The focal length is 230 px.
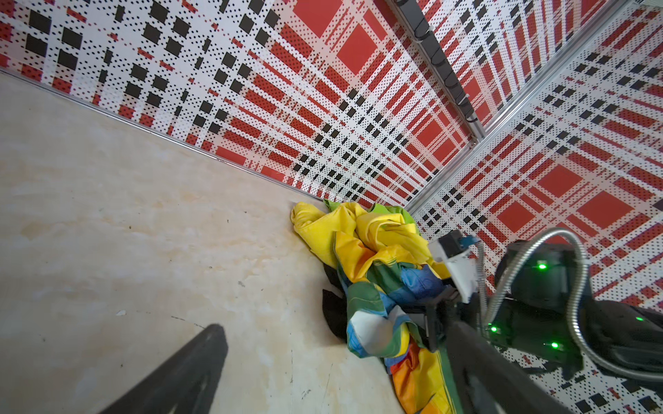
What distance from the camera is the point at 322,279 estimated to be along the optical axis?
44.3 centimetres

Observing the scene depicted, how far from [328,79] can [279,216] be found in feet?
1.007

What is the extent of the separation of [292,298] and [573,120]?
89.4cm

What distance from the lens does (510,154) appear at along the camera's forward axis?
0.762 m

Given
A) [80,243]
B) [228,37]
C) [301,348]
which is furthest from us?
[228,37]

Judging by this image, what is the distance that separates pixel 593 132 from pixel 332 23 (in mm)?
750

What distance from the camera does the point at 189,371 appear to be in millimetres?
78

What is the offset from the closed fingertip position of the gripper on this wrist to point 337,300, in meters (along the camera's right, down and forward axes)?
(0.004, 0.112, 0.329)

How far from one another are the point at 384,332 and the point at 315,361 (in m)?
0.102

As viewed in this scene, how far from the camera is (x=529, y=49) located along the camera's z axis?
0.661 m

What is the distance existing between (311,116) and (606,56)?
852mm

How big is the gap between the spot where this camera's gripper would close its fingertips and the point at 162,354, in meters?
0.218

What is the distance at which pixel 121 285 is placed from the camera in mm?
233

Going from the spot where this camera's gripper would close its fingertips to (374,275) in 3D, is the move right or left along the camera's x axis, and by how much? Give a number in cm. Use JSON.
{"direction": "right", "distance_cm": 6.5}

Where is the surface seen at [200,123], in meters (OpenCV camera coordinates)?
(-0.286, -0.161, 0.492)

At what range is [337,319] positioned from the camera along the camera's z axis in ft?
1.287

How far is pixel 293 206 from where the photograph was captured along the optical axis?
56.3cm

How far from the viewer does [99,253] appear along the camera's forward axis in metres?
0.240

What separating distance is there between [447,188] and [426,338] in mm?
667

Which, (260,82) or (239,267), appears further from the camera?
(260,82)

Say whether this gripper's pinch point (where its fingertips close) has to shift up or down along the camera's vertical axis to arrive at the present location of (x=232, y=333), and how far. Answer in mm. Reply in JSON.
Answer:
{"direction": "down", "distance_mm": 89}

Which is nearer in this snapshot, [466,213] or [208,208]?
[208,208]

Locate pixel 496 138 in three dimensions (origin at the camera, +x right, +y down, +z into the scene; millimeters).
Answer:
(553, -214, 802)

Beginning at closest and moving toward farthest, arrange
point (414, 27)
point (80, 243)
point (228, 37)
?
point (80, 243), point (228, 37), point (414, 27)

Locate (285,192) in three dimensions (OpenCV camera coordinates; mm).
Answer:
(-126, -29, 584)

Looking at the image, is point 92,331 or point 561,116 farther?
point 561,116

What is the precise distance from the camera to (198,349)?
0.083 m
